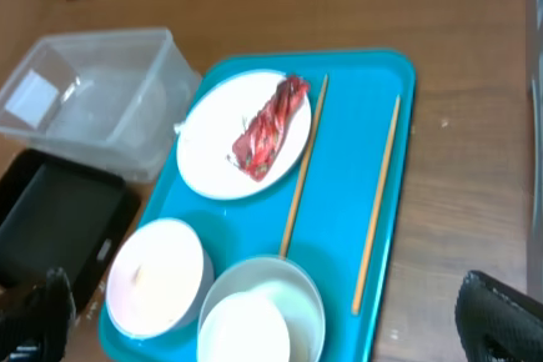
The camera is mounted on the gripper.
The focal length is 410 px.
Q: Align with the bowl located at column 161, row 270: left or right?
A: I'm going with left.
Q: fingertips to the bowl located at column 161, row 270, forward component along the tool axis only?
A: Approx. 28.5 cm.
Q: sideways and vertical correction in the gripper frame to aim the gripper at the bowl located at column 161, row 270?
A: Shift 11.6 cm left and 25.0 cm down.
